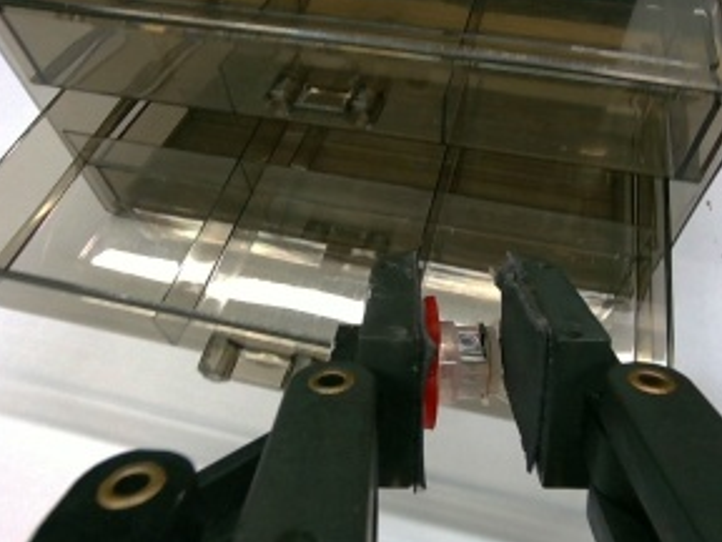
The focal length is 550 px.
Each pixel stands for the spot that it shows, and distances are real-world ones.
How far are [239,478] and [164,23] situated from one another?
0.481 feet

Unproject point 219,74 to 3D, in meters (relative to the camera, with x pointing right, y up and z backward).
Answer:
(-0.044, 0.062, -0.176)

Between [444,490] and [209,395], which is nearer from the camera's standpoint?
[444,490]

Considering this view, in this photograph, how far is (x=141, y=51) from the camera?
0.582 feet

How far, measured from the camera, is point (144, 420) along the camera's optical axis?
20.2cm

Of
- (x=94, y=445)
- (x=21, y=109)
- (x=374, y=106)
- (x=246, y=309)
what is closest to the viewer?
(x=374, y=106)

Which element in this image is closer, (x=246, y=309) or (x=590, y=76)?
(x=590, y=76)

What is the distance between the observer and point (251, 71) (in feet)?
0.561

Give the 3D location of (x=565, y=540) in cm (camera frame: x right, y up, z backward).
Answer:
(6.4, -8.4, -16.5)

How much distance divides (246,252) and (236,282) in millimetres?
16

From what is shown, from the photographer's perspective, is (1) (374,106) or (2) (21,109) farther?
(2) (21,109)

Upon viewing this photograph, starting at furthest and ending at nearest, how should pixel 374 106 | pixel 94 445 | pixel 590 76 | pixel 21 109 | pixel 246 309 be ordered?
pixel 21 109 > pixel 246 309 > pixel 94 445 > pixel 374 106 > pixel 590 76

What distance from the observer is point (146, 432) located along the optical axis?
0.199 m

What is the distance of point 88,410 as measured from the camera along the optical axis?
207mm

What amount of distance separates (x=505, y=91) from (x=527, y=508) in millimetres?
130

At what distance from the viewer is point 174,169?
216mm

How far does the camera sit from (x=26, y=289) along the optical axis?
17.1 centimetres

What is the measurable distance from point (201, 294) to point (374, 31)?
0.131 meters

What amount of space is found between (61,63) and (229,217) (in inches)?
3.19

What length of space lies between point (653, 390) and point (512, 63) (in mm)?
105

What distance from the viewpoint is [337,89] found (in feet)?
0.542

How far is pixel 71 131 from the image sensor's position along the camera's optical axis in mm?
214

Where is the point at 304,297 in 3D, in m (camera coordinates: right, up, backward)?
(-0.022, -0.011, -0.227)
